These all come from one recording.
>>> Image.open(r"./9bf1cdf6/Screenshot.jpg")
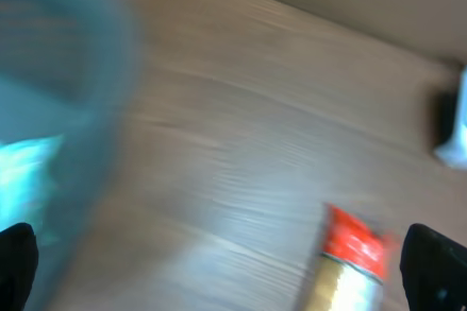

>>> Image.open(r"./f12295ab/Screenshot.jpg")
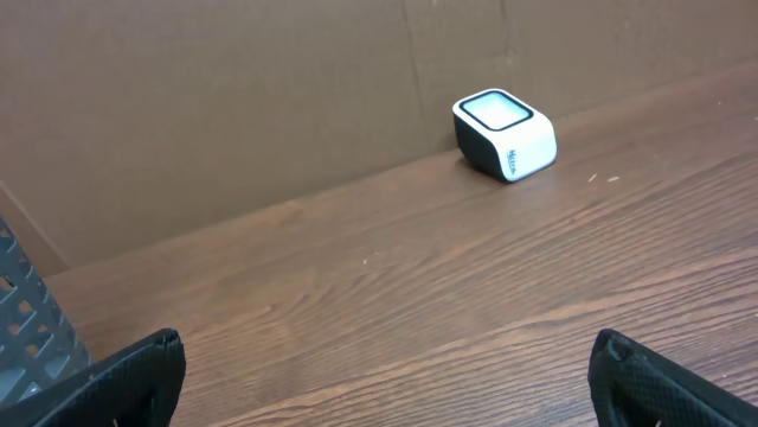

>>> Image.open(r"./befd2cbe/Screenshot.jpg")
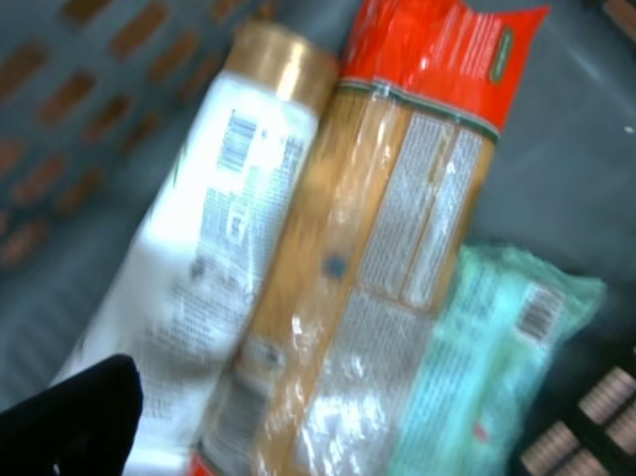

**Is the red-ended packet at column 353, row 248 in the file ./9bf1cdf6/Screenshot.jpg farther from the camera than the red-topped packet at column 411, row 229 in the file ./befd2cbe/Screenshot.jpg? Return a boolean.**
True

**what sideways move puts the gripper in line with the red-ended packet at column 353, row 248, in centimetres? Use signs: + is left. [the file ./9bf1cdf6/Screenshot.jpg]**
-17.5

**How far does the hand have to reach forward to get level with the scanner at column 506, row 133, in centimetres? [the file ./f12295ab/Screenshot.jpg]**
39.6

